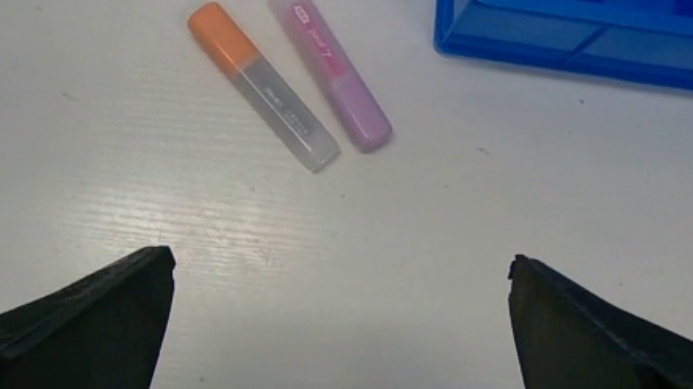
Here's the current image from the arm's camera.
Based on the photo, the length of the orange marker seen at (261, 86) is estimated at 11.9 centimetres.
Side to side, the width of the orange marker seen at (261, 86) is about 2.3 centimetres.
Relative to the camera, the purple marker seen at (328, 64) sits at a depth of 37.2 centimetres.
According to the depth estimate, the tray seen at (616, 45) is 36.8 centimetres from the camera.
